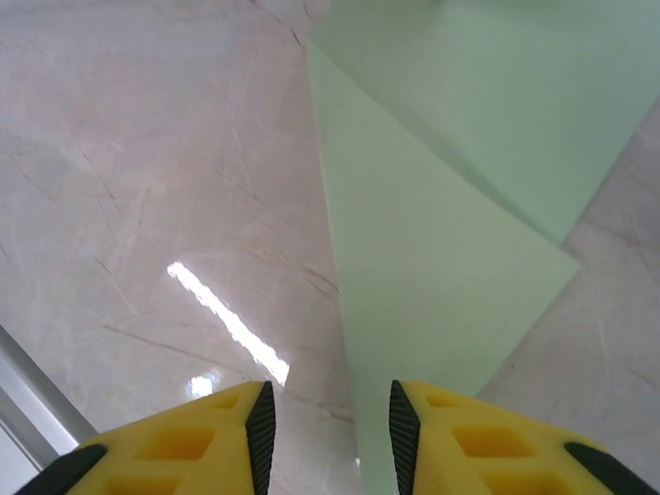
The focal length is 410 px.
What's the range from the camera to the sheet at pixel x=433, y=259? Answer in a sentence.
The depth is 12.5cm.
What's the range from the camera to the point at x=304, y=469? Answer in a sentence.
The depth is 12.7cm.
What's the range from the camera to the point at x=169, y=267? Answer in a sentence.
The depth is 14.0cm.
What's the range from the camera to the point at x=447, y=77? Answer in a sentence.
The depth is 12.7cm.
